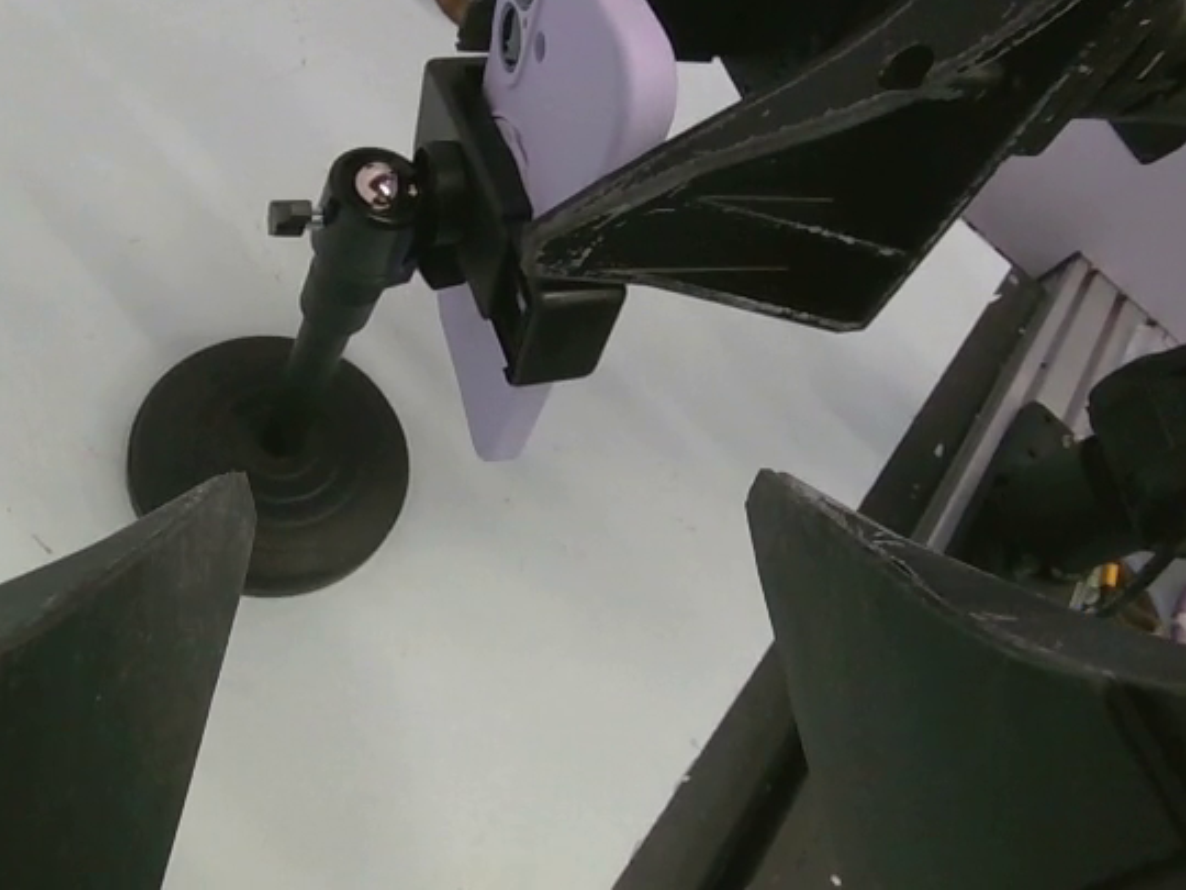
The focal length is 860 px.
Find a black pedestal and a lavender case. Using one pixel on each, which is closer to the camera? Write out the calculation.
Black pedestal: at (332, 495), depth ≈ 34.8 cm
Lavender case: at (580, 64), depth ≈ 18.5 cm
Comparison: 18.5 < 34.8
Answer: lavender case
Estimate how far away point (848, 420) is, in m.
0.503
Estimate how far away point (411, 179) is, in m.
0.227
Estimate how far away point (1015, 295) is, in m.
0.639
